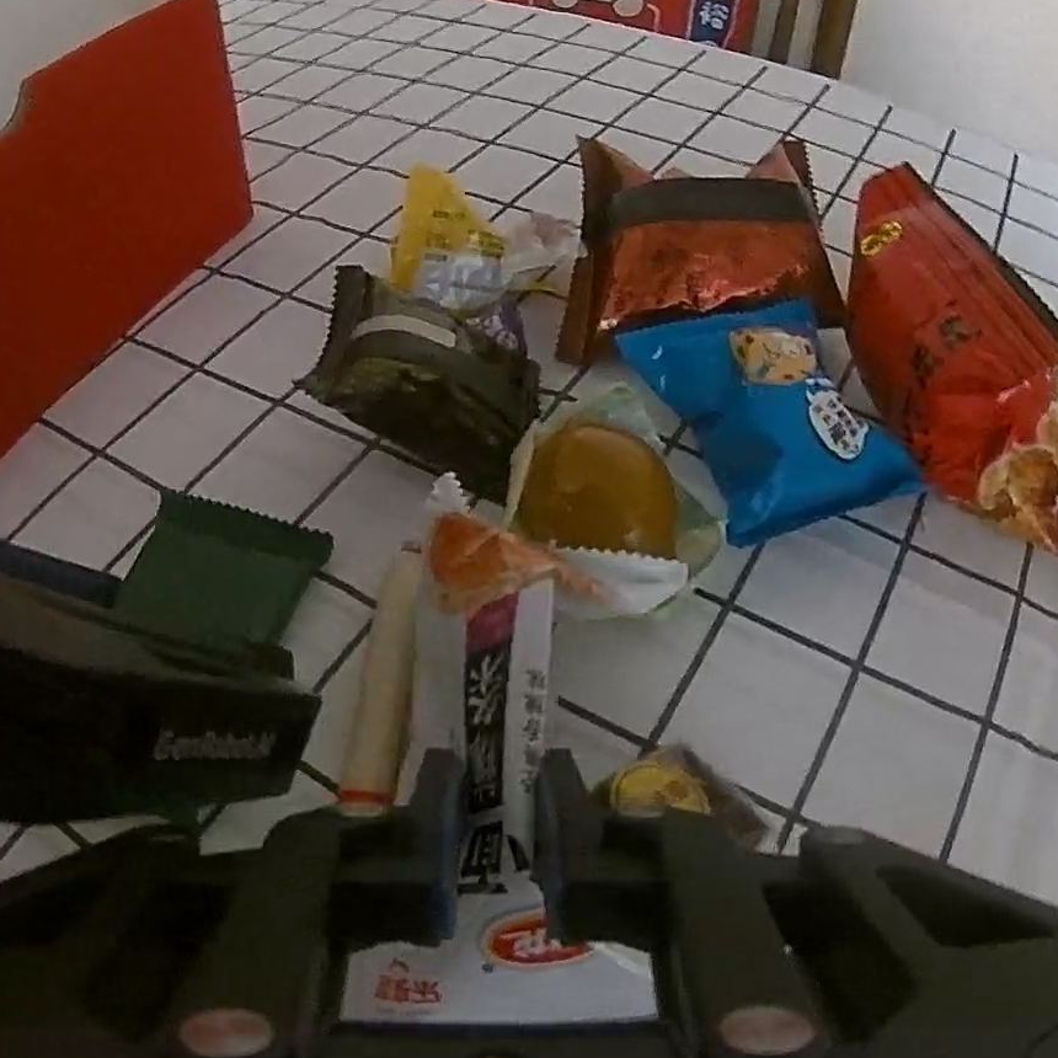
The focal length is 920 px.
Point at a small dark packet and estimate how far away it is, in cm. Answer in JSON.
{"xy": [406, 369], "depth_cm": 23.0}
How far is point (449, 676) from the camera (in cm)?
15.3
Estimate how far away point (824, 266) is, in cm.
26.9
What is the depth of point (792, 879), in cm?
8.1
